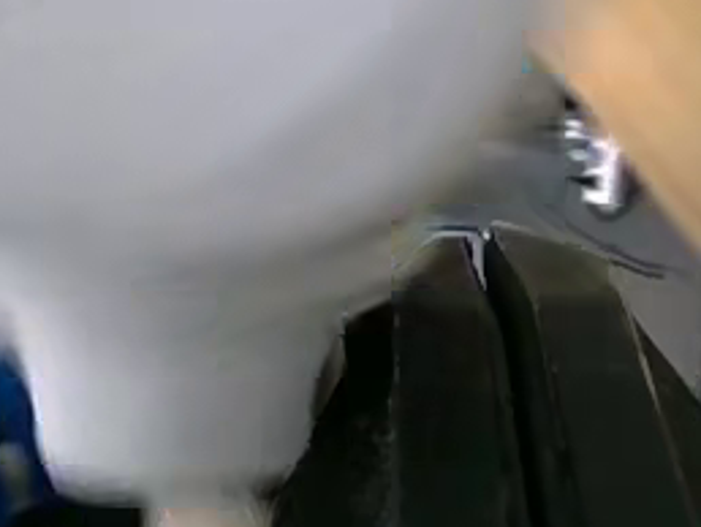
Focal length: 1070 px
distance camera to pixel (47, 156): 68 mm
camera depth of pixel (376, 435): 67 mm
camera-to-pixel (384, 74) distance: 68 mm
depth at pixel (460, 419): 67 mm
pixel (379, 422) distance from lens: 67 mm
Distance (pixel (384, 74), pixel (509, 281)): 19 mm
